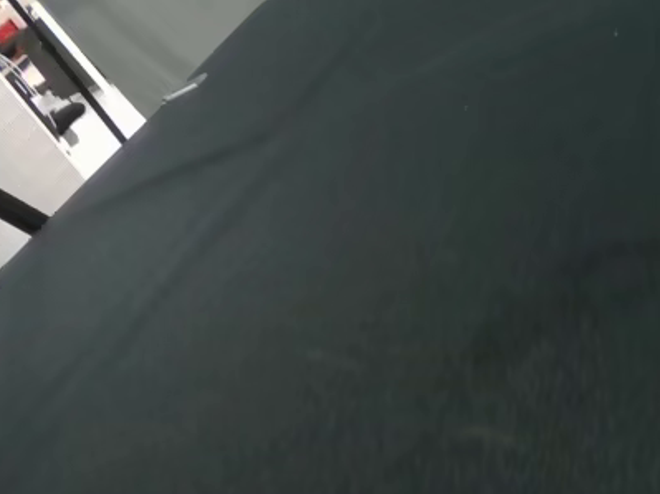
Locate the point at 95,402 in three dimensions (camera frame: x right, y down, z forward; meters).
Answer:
(-0.097, 0.064, 0.411)

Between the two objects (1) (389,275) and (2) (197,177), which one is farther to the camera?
(2) (197,177)

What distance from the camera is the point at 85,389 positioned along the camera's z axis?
429 millimetres

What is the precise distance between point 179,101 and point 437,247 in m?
0.516

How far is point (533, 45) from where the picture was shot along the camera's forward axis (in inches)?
17.62

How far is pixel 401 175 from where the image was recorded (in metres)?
0.416

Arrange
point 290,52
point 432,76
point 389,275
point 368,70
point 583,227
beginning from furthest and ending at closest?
point 290,52 > point 368,70 > point 432,76 > point 389,275 > point 583,227

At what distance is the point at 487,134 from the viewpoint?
39.8cm

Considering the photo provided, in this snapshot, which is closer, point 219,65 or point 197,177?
point 197,177

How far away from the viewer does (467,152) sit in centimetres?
39.5

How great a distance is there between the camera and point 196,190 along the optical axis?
57.9 centimetres

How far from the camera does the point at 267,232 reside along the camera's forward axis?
1.496ft

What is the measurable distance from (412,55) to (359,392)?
0.286m

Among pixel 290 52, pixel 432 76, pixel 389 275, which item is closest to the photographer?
pixel 389 275

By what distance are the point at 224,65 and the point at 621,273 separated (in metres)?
0.597

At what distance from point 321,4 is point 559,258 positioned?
53.9cm

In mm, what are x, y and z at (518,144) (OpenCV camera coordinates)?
(69, -37, 374)

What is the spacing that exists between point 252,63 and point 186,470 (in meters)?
0.491

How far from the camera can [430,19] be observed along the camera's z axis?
57.8 centimetres

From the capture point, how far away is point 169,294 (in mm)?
462

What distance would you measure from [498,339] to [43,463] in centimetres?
20.4

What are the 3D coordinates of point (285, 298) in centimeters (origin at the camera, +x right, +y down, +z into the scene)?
(-1.7, 2.0, 38.4)
